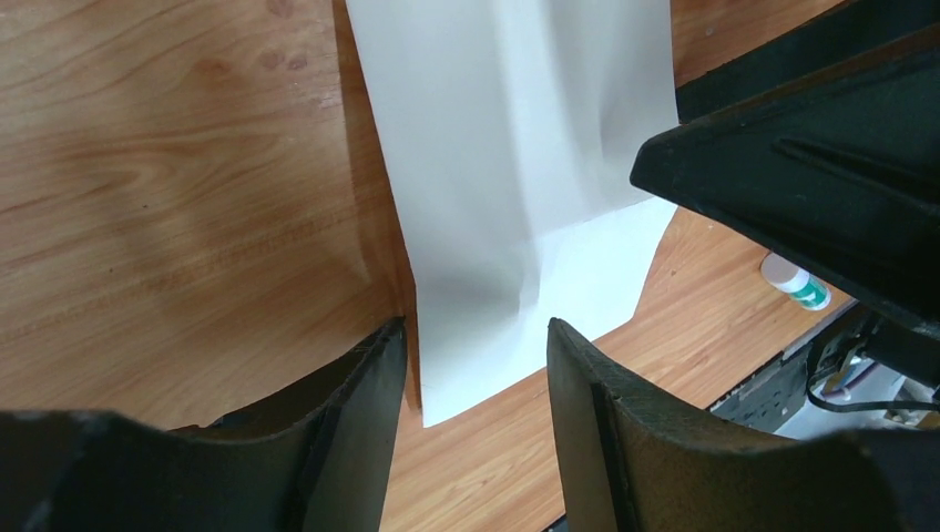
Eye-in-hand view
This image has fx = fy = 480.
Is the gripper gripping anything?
No, its fingers are open

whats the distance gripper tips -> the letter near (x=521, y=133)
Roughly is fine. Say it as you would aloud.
six centimetres

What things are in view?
A folded white sheet on a table, a small white and green tube, black gripper parts, and a cable near some clutter at the lower right.

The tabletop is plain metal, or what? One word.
Wood

